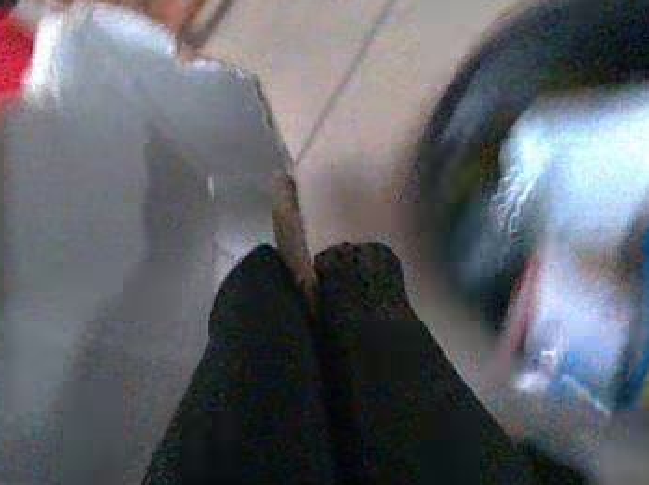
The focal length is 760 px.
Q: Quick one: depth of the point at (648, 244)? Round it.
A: 19 inches
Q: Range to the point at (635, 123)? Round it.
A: 20 inches
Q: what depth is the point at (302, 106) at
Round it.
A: 28 inches
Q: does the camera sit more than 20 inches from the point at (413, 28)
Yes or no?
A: yes
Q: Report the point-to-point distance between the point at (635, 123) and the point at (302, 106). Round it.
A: 12 inches
